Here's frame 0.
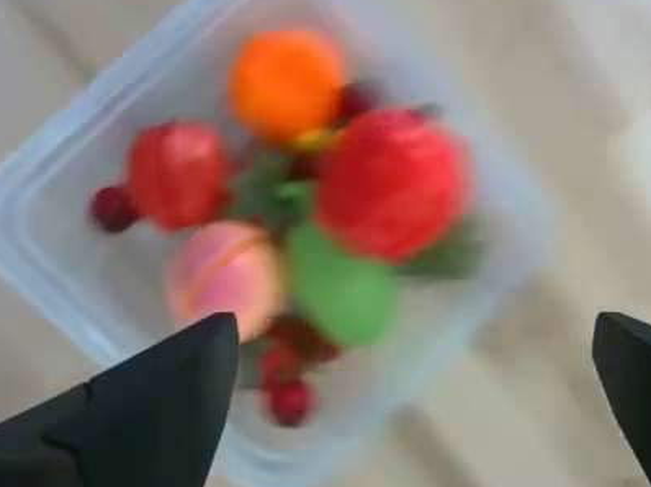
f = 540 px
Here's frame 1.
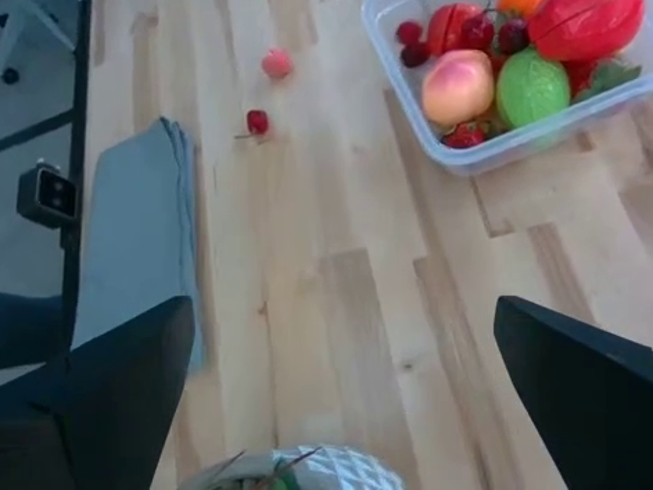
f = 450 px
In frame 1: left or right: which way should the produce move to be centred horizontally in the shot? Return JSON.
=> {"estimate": "left"}
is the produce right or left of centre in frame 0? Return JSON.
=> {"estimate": "left"}
